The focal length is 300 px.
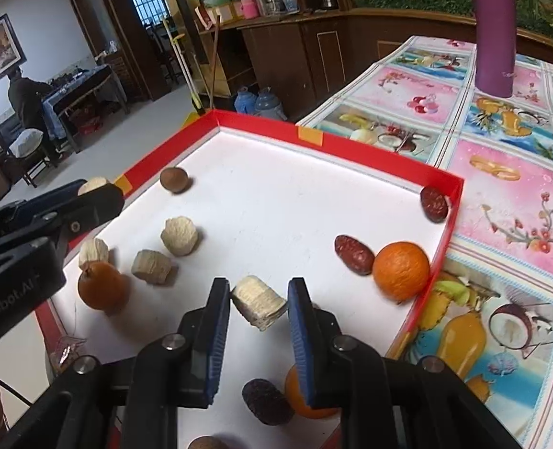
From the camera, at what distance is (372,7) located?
1.035 meters

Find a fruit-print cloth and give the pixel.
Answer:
[547, 185]

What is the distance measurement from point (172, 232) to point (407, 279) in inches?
6.11

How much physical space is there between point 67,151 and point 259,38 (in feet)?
8.963

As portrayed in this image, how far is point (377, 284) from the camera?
15.4cm

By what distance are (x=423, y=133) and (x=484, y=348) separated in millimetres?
220

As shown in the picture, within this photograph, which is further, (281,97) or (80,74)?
(80,74)

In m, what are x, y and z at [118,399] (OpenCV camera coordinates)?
(-0.043, 0.049, 0.063)

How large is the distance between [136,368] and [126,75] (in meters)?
3.913

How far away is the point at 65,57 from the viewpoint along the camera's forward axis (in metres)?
2.979

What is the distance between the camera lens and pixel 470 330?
135 mm

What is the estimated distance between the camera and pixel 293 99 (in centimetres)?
154.4

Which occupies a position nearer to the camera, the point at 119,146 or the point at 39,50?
the point at 119,146

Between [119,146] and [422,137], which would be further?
[119,146]

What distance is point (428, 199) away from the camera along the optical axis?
0.190m

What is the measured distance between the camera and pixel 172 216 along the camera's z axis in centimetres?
23.9

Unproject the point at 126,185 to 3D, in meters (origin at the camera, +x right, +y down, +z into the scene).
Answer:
(-0.143, -0.037, 0.255)

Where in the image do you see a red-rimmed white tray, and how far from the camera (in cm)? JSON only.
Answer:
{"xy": [302, 133], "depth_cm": 25.0}

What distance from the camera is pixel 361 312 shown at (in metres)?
0.156
